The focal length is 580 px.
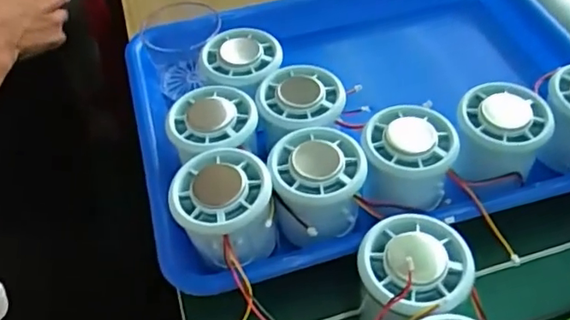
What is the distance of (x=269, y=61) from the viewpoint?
15.41 inches

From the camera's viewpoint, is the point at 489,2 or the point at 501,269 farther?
the point at 489,2

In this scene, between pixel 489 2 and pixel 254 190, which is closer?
pixel 254 190

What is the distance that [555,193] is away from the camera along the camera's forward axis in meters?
0.351

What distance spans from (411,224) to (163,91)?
240 millimetres

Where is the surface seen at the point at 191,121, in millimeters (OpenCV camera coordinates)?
(-58, -24, 365)

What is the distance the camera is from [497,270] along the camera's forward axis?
0.351 metres

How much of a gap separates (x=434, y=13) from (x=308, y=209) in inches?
10.95

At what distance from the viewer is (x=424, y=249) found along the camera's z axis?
0.297m

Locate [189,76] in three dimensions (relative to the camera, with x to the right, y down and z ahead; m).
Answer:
(-0.076, -0.067, 0.467)

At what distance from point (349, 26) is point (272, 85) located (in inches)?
5.96

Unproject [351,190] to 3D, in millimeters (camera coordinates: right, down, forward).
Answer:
(37, 17, 323)

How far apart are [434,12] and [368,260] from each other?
30.1cm

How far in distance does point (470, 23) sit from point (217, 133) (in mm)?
289

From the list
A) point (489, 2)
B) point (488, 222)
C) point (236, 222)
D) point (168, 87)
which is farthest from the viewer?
point (489, 2)

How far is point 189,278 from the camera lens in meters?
0.326

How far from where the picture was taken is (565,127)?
1.178ft

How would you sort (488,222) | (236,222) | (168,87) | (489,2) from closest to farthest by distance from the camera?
(236,222), (488,222), (168,87), (489,2)

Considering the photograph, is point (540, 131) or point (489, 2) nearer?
point (540, 131)

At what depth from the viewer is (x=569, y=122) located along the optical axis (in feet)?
1.173

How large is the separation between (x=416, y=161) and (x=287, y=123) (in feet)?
0.263

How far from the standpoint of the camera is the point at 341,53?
508mm

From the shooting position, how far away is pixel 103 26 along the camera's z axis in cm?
118.4
